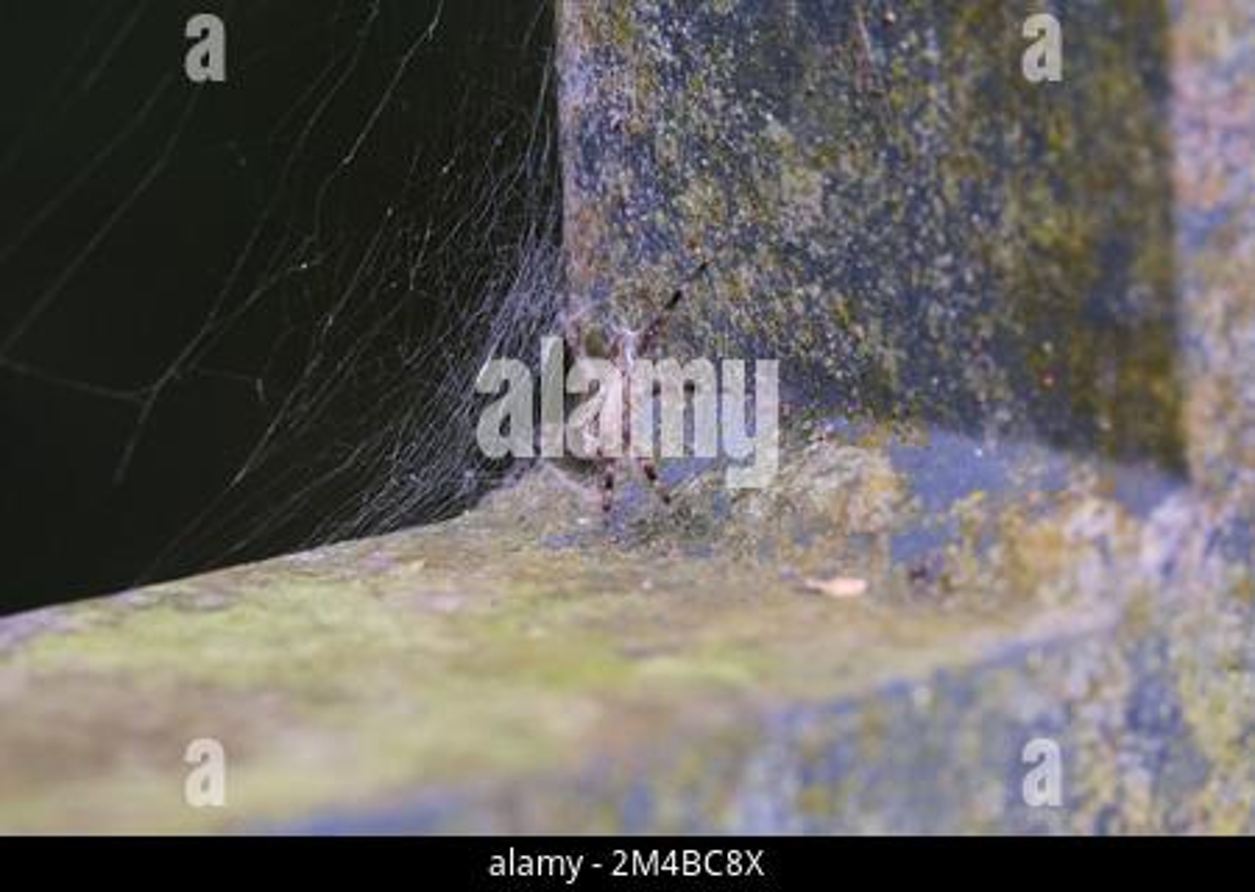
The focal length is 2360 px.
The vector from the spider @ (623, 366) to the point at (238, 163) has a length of three inches.
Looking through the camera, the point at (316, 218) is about nine inches away.
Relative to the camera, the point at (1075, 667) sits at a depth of six inches.
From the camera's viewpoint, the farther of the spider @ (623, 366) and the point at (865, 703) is the spider @ (623, 366).
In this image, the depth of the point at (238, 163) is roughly nine inches.
